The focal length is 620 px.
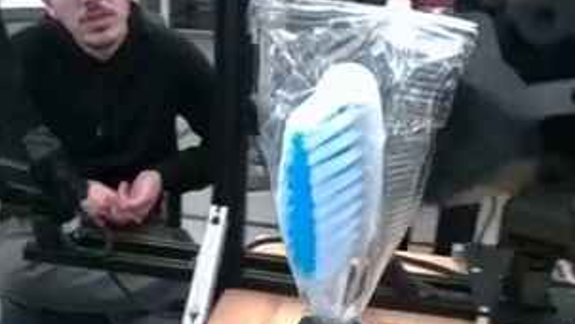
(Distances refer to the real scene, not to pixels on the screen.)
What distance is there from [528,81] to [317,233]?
0.159m

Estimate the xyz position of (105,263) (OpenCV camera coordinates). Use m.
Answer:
(-0.241, 0.135, 0.806)

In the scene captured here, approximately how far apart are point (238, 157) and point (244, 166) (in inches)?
0.56

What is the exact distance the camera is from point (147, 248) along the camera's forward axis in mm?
839

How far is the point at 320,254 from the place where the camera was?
8.5 cm

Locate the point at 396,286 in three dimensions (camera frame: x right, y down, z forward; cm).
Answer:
(13.4, 15.3, 74.8)

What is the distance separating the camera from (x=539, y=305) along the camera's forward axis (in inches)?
28.17

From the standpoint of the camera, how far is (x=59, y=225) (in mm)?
812

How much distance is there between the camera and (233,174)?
0.734m

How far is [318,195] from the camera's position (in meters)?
0.084

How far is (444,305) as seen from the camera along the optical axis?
73.1 centimetres

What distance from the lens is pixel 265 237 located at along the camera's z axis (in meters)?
0.835

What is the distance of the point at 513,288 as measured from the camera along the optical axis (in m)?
0.725

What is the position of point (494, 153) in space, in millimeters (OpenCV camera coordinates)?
(56, -2, 172)
